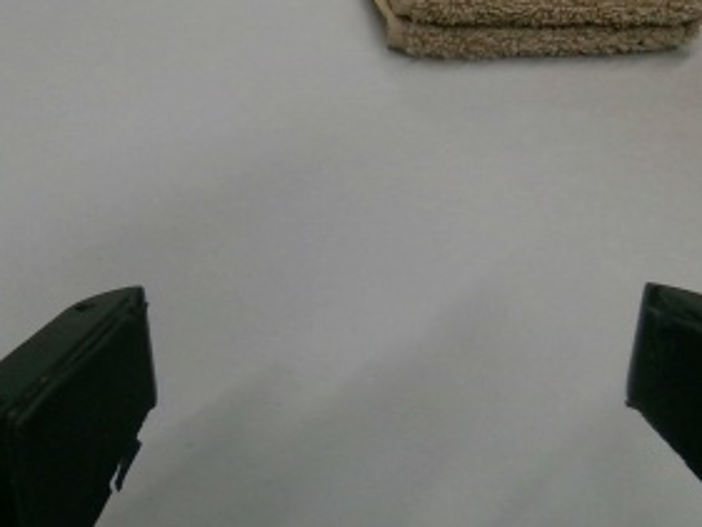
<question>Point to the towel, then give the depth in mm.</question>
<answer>[543, 13], 199 mm</answer>
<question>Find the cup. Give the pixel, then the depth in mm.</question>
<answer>I'd need a view that shows the cup, and this one doesn't.</answer>
